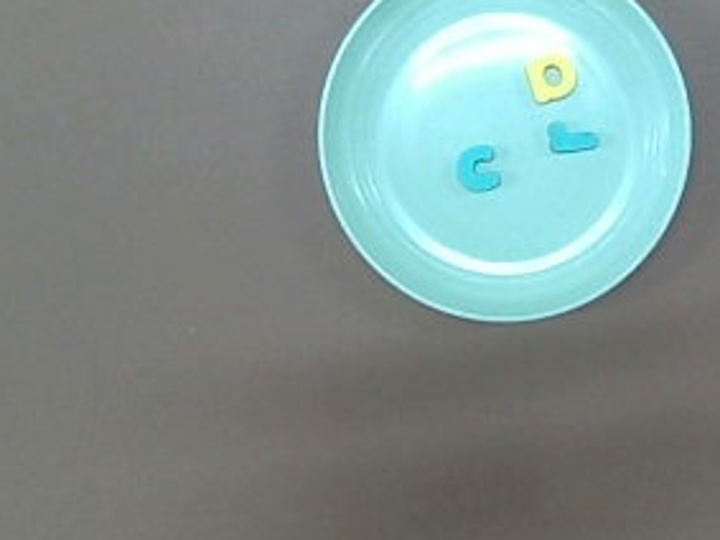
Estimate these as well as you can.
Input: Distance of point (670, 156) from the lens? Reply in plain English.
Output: 512 mm, roughly.
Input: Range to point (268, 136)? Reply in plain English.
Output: 560 mm.
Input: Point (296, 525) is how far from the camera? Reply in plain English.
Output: Its depth is about 592 mm.
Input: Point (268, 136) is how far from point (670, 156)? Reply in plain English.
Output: It comes to 222 mm.
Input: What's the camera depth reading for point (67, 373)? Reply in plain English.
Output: Maybe 599 mm.
